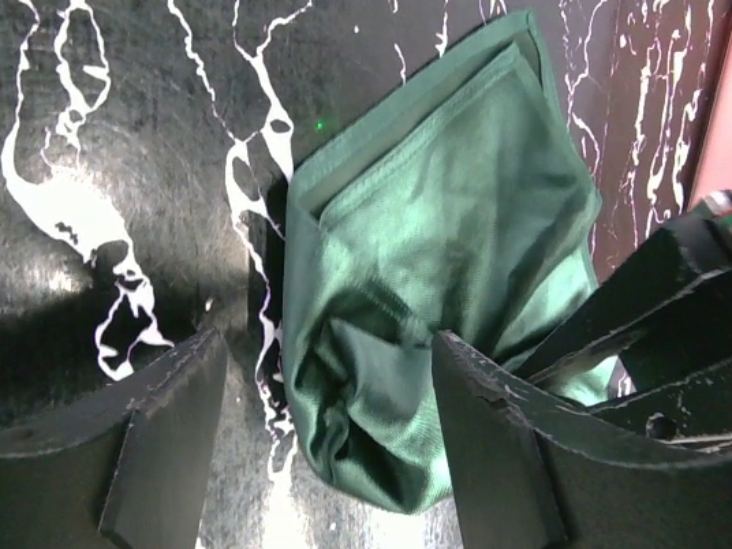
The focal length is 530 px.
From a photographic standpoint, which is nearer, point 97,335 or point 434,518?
point 97,335

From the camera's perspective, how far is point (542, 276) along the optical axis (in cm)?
24.0

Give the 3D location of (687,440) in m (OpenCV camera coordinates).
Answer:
(0.098, 0.051, 0.166)

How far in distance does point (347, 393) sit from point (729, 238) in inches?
4.78

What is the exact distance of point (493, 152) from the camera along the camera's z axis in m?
0.226

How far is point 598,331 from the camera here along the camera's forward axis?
0.190 metres

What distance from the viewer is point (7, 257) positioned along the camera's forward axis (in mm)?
117

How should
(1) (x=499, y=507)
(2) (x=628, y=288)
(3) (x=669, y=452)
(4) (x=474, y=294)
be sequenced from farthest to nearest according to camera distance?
(4) (x=474, y=294)
(2) (x=628, y=288)
(1) (x=499, y=507)
(3) (x=669, y=452)

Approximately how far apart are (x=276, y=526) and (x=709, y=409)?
0.468ft

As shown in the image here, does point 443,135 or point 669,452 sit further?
point 443,135

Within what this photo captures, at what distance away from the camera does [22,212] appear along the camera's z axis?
11.7 cm

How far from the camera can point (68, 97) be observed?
0.394 feet

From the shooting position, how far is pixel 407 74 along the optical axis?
19.1 cm

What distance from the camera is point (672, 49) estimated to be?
337mm

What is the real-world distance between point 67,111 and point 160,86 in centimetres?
2.4

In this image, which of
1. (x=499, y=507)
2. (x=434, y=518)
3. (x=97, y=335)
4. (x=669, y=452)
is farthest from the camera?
(x=434, y=518)

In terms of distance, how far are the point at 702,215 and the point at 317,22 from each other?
0.131 m

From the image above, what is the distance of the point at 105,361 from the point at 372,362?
0.081 metres

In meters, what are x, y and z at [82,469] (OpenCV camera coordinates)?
(-0.033, 0.023, 0.061)

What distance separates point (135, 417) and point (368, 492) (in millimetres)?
107

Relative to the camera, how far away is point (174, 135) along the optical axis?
0.138 metres

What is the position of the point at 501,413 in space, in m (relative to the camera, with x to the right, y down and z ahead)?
(0.024, 0.024, 0.094)

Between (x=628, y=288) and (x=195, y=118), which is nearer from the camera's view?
(x=195, y=118)
